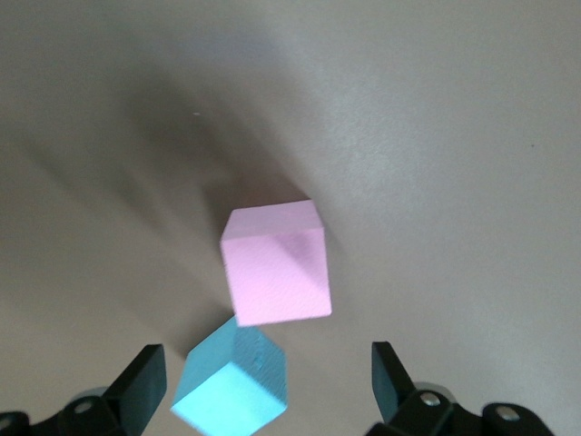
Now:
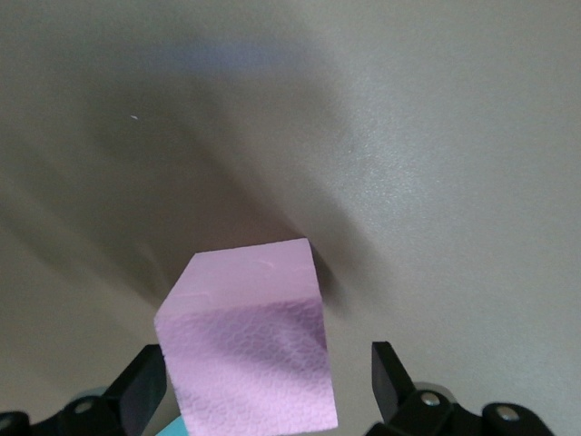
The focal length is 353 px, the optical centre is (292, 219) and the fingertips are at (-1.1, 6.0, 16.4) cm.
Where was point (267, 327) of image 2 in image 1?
[290, 246]
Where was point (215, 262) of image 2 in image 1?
[249, 214]
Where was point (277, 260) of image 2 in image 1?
[292, 211]
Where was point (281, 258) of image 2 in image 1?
[295, 210]
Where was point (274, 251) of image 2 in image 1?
[290, 206]
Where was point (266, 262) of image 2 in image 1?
[285, 213]
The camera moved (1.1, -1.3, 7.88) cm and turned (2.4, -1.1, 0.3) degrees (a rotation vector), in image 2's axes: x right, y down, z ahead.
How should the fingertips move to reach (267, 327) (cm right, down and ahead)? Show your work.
Match in image 1: (290, 246)
Lens distortion: small
With the camera's turn undone = (290, 246) rotated by (-2.4, 1.1, -0.3) degrees = (297, 261)
Parallax in y = 261 - 327 = -66 px
Pixels from centre = 261 - 219 = 42 px
Depth = (focal length · move down - pixels from centre · move ahead) / parallax = (353 · (-1.3) - 42 · 7.88) / (-66) = (-458.9 - 330.96) / (-66) = -789.86 / (-66) = 12.0 cm
Right of the camera = (x - centre x) · depth / focal length = (267 - 292) · 12.0 / 353 = -0.8 cm
Down from the camera = (y - centre y) · depth / focal length = (327 - 219) · 12.0 / 353 = 3.7 cm
From the fingertips = (right, down, depth) - fingertips = (-0.8, 3.7, 12.0) - (-1.1, 6.0, 16.4) = (0.3, -2.3, -4.4) cm
Would the fingertips close on that exact spot? no
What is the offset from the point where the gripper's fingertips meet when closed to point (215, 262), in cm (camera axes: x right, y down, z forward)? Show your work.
Match in image 1: (249, 214)
Lens distortion: small
With the camera's turn undone = (249, 214) rotated by (-2.4, 1.1, -0.3) degrees = (256, 229)
Parallax in x = 256 - 215 = 41 px
Pixels from centre = 256 - 292 = -36 px
Depth = (focal length · move right - pixels from centre · move ahead) / parallax = (353 · 1.1 - (-36) · 7.88) / 41 = (388.3 - (-283.68)) / 41 = 671.98 / 41 = 16.4 cm
Right of the camera = (x - centre x) · depth / focal length = (215 - 292) · 16.4 / 353 = -3.6 cm
Down from the camera = (y - centre y) · depth / focal length = (262 - 219) · 16.4 / 353 = 2.0 cm
From the fingertips = (right, down, depth) - fingertips = (-3.6, 2.0, 16.4) - (-1.1, 6.0, 16.4) = (-2.5, -4.0, 0.0) cm
Would the fingertips close on that exact spot? no
